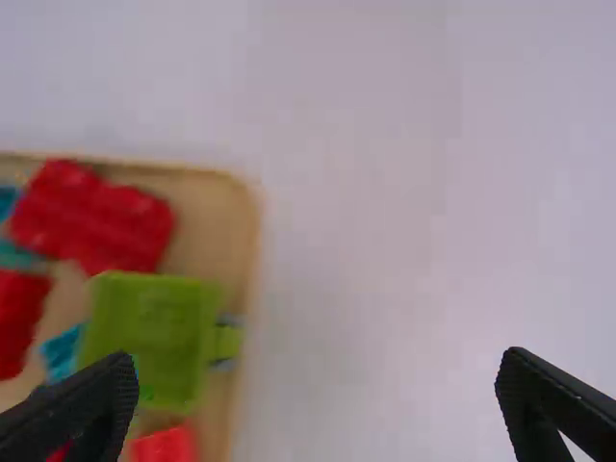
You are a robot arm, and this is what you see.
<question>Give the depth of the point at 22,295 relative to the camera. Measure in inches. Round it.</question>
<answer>9 inches.</answer>
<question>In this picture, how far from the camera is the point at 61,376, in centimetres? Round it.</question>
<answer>21 centimetres.</answer>
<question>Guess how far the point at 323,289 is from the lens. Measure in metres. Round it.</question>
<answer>0.24 metres.</answer>
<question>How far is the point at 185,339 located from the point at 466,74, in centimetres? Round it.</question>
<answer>26 centimetres.</answer>
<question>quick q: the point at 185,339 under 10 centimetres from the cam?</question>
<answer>No.</answer>
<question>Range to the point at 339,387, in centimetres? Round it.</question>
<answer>23 centimetres.</answer>
